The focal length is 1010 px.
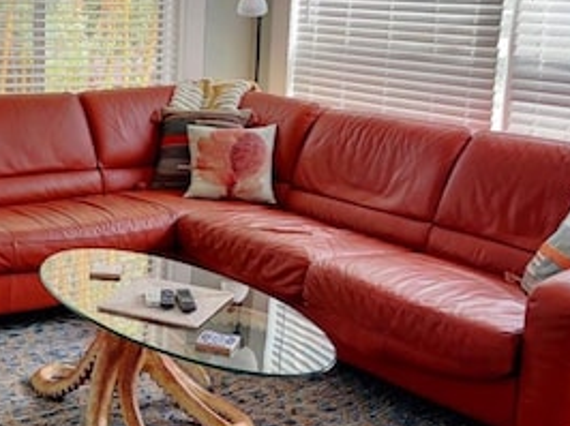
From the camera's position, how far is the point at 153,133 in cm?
498

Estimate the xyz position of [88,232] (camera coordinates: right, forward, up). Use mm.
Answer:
(-811, 4141, -81)

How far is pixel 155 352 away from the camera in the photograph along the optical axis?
117 inches

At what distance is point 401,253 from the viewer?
13.2 ft

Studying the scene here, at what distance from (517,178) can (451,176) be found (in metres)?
0.30

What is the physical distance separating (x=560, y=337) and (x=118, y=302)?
1.29 meters

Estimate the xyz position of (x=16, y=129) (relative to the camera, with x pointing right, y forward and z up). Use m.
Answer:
(-1.23, 4.53, 0.38)

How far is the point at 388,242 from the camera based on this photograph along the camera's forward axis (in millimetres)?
4263

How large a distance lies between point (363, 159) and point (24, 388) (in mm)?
1821

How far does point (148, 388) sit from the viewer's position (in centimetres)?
356

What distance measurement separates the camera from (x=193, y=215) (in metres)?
4.41

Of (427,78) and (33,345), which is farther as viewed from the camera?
(427,78)

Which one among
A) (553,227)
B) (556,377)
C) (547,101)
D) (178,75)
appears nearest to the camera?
(556,377)

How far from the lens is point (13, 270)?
13.0ft

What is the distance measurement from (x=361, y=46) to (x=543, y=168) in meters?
1.69

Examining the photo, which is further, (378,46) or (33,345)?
(378,46)

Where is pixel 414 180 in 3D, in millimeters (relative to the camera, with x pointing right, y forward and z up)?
(521, 4279, 134)

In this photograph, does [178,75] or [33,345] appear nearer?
[33,345]

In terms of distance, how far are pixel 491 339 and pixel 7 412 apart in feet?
5.12

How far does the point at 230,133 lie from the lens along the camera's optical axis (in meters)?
4.78

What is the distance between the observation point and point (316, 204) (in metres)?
4.61

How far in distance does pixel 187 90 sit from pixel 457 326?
2.30 metres

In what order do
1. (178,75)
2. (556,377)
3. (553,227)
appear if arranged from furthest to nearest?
(178,75), (553,227), (556,377)
